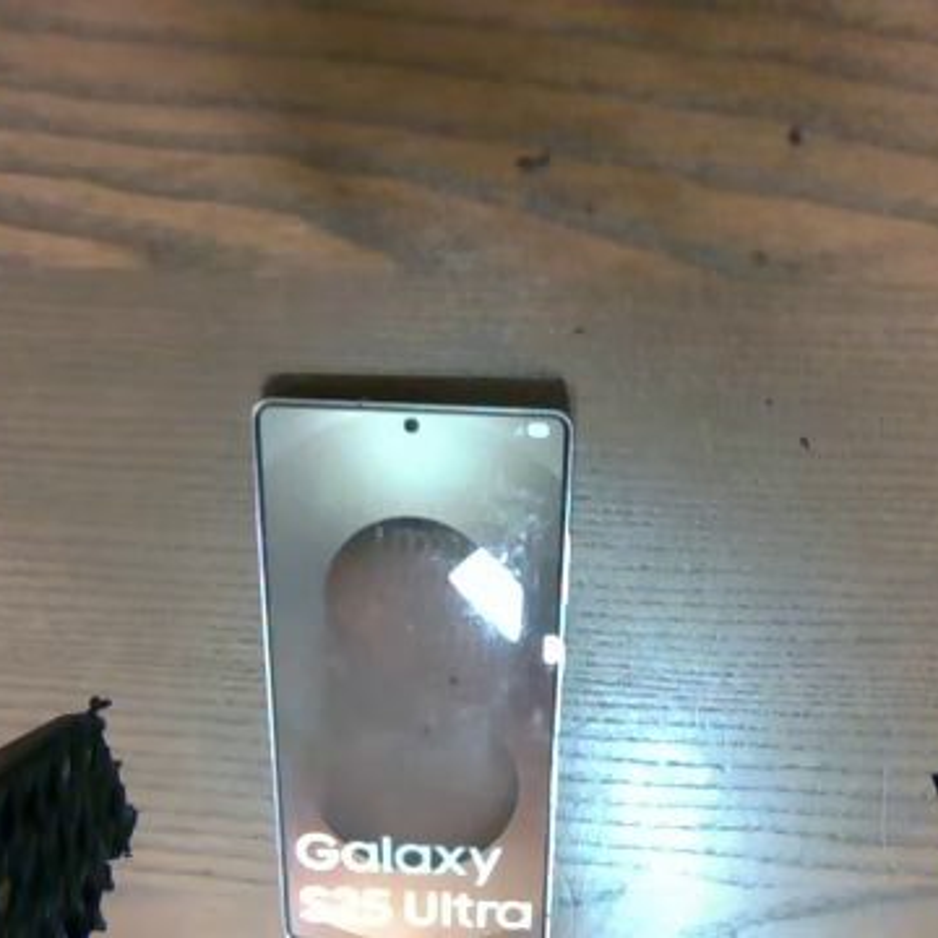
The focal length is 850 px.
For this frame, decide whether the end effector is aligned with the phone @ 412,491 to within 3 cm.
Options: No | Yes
No
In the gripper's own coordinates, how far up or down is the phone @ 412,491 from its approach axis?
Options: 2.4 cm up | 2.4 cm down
2.4 cm down
